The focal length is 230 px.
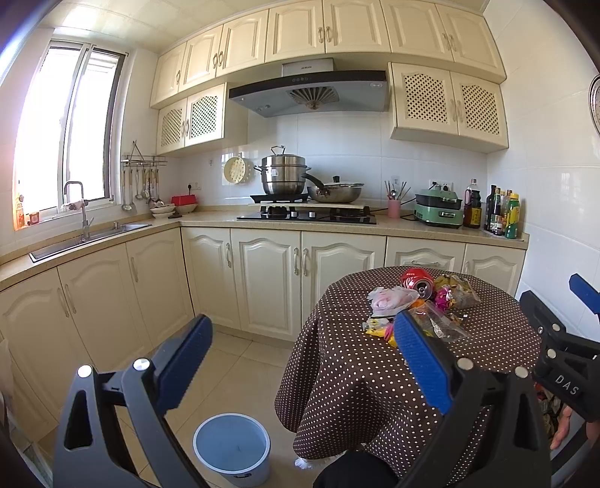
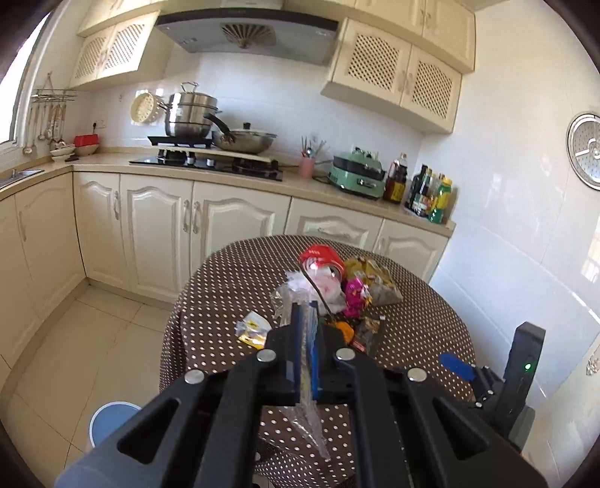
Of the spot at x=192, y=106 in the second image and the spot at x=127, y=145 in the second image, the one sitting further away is the spot at x=127, y=145 in the second image.
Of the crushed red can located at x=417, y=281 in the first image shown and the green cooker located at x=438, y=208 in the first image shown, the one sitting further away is the green cooker.
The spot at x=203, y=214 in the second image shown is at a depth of 0.9m.
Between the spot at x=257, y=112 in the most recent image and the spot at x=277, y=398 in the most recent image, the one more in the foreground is the spot at x=277, y=398 in the most recent image.
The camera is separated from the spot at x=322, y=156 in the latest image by 1.3m.
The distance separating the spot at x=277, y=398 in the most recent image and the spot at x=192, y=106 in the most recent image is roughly 1.2m.
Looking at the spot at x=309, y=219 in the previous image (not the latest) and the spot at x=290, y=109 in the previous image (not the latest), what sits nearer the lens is the spot at x=309, y=219 in the previous image (not the latest).
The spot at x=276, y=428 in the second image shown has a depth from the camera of 0.2m.
